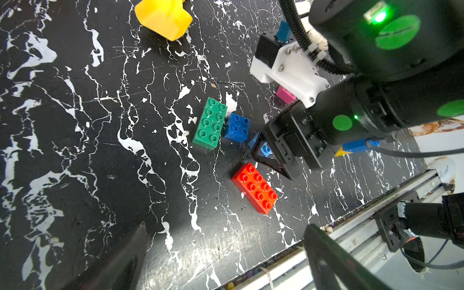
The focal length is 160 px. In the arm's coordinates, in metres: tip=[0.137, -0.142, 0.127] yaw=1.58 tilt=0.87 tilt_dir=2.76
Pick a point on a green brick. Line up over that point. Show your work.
Green brick: at (206, 136)
Where the gripper would land: (186, 215)
Error right in the image ≈ 0.015 m
Error up in the image ≈ 0.091 m
Image right, in the arm's axes = (cos(yaw), sin(yaw)) = (cos(1.58), sin(1.58)) = (-0.009, 1.000)
Image up, in the arm's axes = (-sin(yaw), cos(yaw)) = (-1.000, -0.009)
Move = error right · image right + error up · image up = 0.015 · (-0.009, 1.000) + 0.091 · (-1.000, -0.009) = (-0.091, 0.014) m
Target = tip + move = (0.137, -0.142) + (-0.091, 0.014) = (0.046, -0.128) m
Distance to move = √((-0.091)² + 0.014²) = 0.092 m
Lined up before the move (within 0.02 m)? 0.092 ≥ 0.02, so no
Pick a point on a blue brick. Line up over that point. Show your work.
Blue brick: at (237, 125)
Where the gripper would land: (186, 215)
Error right in the image ≈ 0.061 m
Error up in the image ≈ 0.113 m
Image right, in the arm's axes = (cos(yaw), sin(yaw)) = (cos(1.58), sin(1.58)) = (-0.009, 1.000)
Image up, in the arm's axes = (-sin(yaw), cos(yaw)) = (-1.000, -0.009)
Move = error right · image right + error up · image up = 0.061 · (-0.009, 1.000) + 0.113 · (-1.000, -0.009) = (-0.114, 0.060) m
Target = tip + move = (0.137, -0.142) + (-0.114, 0.060) = (0.023, -0.082) m
Distance to move = √((-0.114)² + 0.060²) = 0.129 m
Lined up before the move (within 0.02 m)? 0.129 ≥ 0.02, so no
